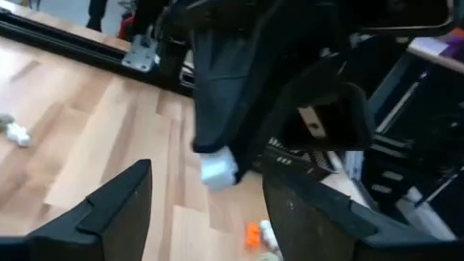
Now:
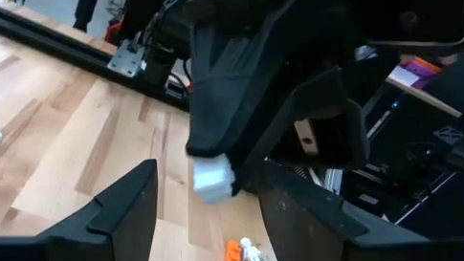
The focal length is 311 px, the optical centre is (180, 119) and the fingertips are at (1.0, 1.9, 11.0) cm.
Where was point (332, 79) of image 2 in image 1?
[326, 68]
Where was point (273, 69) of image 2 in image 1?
[267, 65]
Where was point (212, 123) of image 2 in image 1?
[212, 121]
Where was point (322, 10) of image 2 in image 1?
[309, 6]
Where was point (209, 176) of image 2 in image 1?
[213, 168]
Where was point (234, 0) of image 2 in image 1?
[226, 6]
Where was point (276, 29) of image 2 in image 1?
[266, 29]
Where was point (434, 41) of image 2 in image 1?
[420, 25]
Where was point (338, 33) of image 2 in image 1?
[326, 27]
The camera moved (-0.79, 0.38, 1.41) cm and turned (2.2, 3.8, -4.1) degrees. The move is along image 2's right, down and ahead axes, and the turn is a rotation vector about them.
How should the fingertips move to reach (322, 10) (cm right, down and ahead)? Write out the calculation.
Same point in image 1: (309, 6)
Lens distortion: small
With the camera's turn undone = (309, 6) rotated by (-2.2, -3.8, 4.1) degrees = (291, 30)
Parallax in x = 291 - 322 = -31 px
Pixels from centre = 291 - 180 = 111 px
Depth = (focal length * move right - pixels from centre * move ahead) / parallax = (311 * (-0.79) - 111 * 1.41) / (-31) = (-245.69 - 156.51) / (-31) = -402.2 / (-31) = 13.0 cm
Right of the camera = (x - centre x) * depth / focal length = (322 - 180) * 13.0 / 311 = 5.9 cm
Down from the camera = (y - centre y) * depth / focal length = (10 - 119) * 13.0 / 311 = -4.6 cm
Offset = (right, down, depth) - fingertips = (5.9, -4.6, 13.0) - (1.0, 1.9, 11.0) = (4.9, -6.5, 2.0) cm
Between the fingers? no
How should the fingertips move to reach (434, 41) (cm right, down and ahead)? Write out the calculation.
Same point in image 1: (420, 25)
Lens distortion: small
With the camera's turn undone = (420, 25) rotated by (-2.2, -3.8, 4.1) degrees = (392, 58)
Parallax in x = 392 - 434 = -42 px
Pixels from centre = 392 - 180 = 212 px
Depth = (focal length * move right - pixels from centre * move ahead) / parallax = (311 * (-0.79) - 212 * 1.41) / (-42) = (-245.69 - 298.92) / (-42) = -544.61 / (-42) = 13.0 cm
Right of the camera ~ 10.8 cm
Down from the camera ~ -3.3 cm
Offset = (right, down, depth) - fingertips = (10.8, -3.3, 13.0) - (1.0, 1.9, 11.0) = (9.8, -5.2, 2.0) cm
Between the fingers? no
